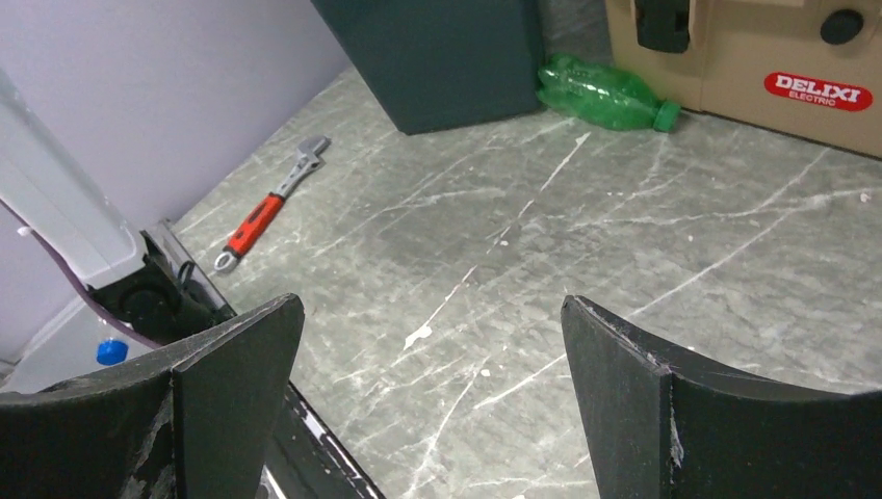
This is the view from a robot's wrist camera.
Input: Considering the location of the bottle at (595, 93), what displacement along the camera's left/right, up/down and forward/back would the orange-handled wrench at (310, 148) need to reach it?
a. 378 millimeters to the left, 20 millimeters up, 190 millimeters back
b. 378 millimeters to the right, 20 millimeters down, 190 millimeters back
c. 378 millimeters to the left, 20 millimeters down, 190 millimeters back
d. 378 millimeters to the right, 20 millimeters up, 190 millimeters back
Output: d. 378 millimeters to the right, 20 millimeters up, 190 millimeters back
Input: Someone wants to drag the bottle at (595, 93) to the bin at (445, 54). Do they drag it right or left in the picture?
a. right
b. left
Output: b. left
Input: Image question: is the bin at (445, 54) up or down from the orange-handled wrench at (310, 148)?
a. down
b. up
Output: b. up
